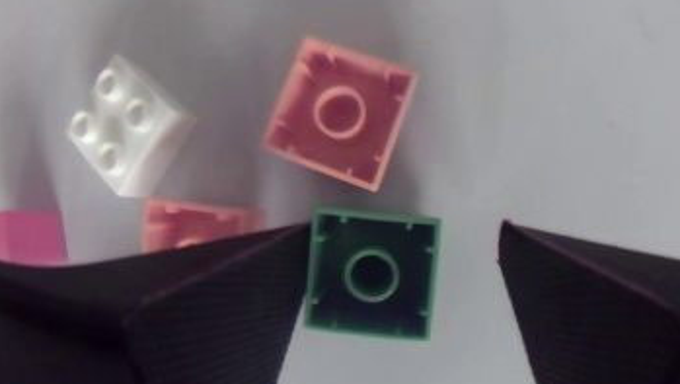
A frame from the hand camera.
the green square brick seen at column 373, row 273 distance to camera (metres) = 0.110
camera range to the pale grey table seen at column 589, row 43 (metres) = 0.121
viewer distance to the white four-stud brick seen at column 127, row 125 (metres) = 0.119
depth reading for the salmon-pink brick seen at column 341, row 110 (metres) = 0.114
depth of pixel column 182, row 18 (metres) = 0.141
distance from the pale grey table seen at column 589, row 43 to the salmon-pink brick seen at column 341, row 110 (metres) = 0.084
